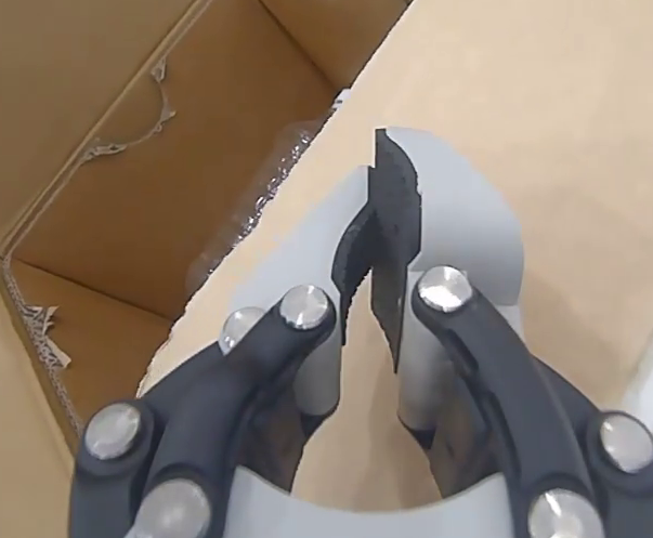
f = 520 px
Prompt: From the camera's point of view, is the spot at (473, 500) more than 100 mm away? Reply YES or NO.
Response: NO.

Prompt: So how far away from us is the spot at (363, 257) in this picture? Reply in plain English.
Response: The spot at (363, 257) has a depth from the camera of 110 mm.

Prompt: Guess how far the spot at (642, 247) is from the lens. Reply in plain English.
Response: The spot at (642, 247) lies at roughly 114 mm from the camera.

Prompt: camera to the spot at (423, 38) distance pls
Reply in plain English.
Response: The spot at (423, 38) lies at roughly 173 mm from the camera.

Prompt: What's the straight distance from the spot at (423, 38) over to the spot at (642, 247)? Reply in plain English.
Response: The segment joining the spot at (423, 38) and the spot at (642, 247) has a length of 106 mm.

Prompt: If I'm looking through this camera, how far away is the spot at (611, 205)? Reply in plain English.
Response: The distance from the camera to the spot at (611, 205) comes out to 120 mm.

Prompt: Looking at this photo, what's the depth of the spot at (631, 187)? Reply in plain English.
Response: Seen from the camera, the spot at (631, 187) lies at a depth of 119 mm.

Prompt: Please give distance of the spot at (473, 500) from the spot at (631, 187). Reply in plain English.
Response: Between the spot at (473, 500) and the spot at (631, 187), the distance is 91 mm.

